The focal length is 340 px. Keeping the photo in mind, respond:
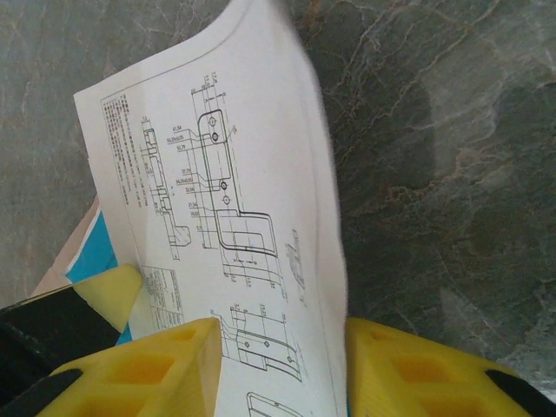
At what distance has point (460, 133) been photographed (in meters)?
0.097

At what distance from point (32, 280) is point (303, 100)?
380 mm

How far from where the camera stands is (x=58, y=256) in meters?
0.298

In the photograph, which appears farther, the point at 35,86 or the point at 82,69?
the point at 35,86

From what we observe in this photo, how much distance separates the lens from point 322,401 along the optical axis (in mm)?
145

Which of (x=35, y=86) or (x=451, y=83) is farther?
(x=35, y=86)

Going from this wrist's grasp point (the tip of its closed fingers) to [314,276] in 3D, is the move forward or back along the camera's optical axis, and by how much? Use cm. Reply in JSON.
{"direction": "forward", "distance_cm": 4.1}

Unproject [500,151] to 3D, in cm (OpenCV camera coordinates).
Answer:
(6.0, -1.5, 9.2)

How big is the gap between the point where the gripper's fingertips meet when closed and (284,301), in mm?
55

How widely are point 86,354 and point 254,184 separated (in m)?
0.121

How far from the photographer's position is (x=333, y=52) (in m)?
0.114

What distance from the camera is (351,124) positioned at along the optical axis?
0.115m

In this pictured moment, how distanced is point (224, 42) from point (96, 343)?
15.9 cm

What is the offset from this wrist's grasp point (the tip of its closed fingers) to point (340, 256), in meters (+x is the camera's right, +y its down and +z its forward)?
(0.021, -0.016, 0.032)

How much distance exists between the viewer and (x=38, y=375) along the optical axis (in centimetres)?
15.5

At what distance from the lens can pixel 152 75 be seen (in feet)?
0.554

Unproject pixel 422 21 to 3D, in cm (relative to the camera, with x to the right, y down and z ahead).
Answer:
(4.1, -5.3, 9.7)

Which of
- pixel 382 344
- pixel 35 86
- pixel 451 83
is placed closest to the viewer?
pixel 382 344

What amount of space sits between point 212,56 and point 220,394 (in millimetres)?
176

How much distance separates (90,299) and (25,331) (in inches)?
1.17

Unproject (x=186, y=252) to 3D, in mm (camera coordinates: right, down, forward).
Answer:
(-51, 25, 183)

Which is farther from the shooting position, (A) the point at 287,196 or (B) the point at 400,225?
(A) the point at 287,196

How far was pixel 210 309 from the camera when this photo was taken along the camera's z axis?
0.181 metres

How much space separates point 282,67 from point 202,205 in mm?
77

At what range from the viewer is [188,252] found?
0.182m

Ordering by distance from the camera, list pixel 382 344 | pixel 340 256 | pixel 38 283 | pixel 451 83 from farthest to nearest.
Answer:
pixel 38 283
pixel 340 256
pixel 451 83
pixel 382 344

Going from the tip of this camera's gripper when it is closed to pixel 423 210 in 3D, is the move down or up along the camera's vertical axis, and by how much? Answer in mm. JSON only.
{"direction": "up", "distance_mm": 34}
